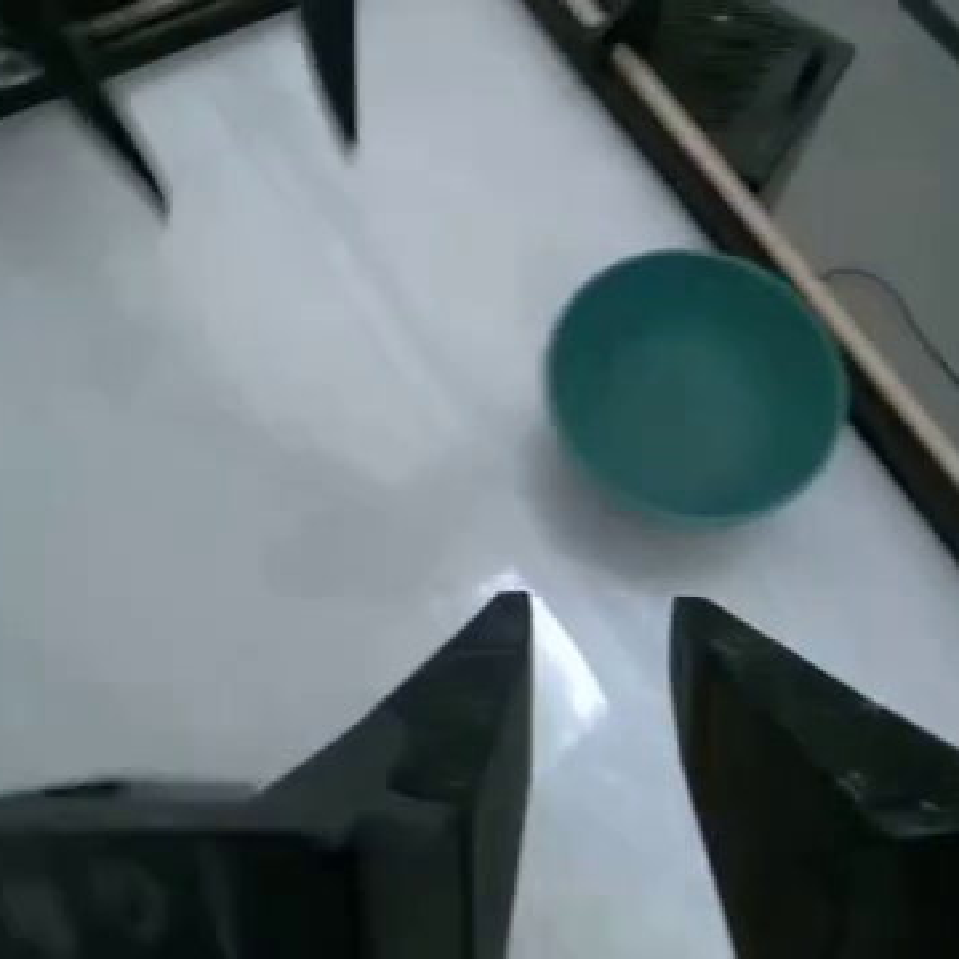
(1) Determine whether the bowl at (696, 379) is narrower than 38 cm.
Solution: Yep.
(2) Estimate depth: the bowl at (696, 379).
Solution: Looks like 0.496 m.
